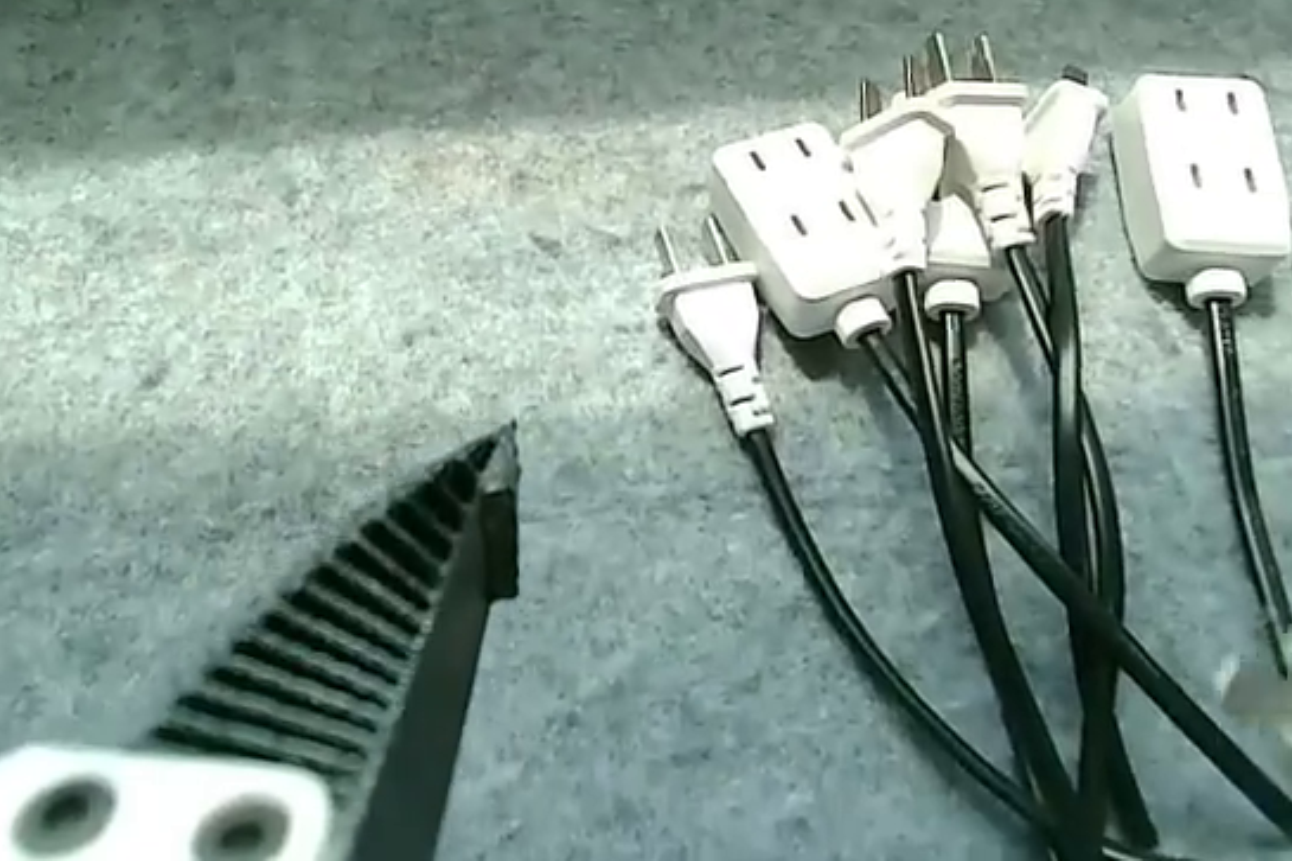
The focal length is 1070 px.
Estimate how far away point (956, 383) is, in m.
0.23
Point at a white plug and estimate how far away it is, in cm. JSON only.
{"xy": [1195, 143], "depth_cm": 24.6}
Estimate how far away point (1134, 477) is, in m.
0.23
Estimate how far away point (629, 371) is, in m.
0.25
